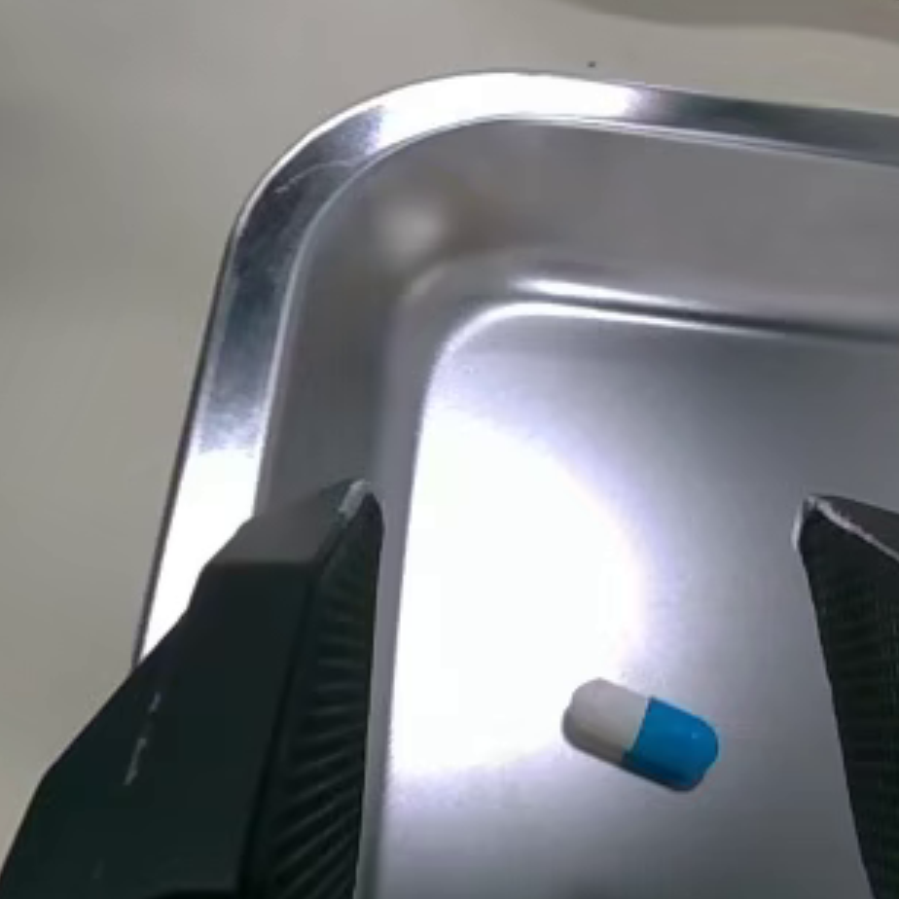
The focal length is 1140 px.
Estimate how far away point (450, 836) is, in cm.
15.3
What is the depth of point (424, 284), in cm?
18.1
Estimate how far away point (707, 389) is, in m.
0.19
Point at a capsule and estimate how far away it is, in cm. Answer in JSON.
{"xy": [617, 725], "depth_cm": 16.4}
